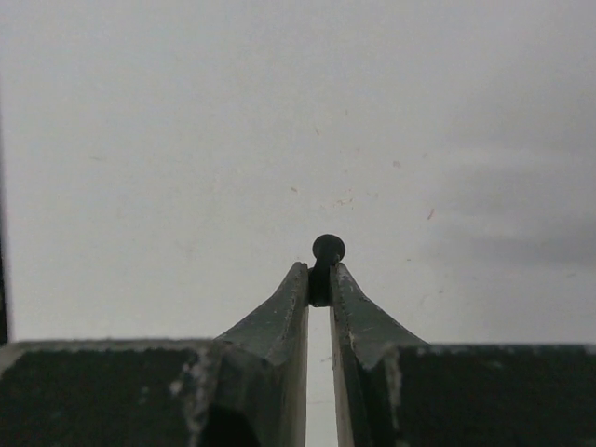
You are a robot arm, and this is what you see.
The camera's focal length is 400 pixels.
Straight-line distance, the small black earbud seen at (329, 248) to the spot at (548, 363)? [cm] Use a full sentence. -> The distance from the small black earbud seen at (329, 248) to the spot at (548, 363) is 12.7 cm.
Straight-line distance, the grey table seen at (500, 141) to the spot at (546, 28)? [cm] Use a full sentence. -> The distance from the grey table seen at (500, 141) to the spot at (546, 28) is 7.1 cm.
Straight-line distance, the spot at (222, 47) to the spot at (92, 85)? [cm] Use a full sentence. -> The distance from the spot at (222, 47) to the spot at (92, 85) is 7.2 cm.
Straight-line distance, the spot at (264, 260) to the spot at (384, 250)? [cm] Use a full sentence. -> The distance from the spot at (264, 260) to the spot at (384, 250) is 7.3 cm.
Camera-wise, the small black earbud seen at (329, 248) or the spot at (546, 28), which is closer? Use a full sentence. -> Of the small black earbud seen at (329, 248) and the spot at (546, 28), the lower depth value goes to the small black earbud seen at (329, 248).
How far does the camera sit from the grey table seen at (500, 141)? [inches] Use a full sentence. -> The range from the camera to the grey table seen at (500, 141) is 9.4 in.
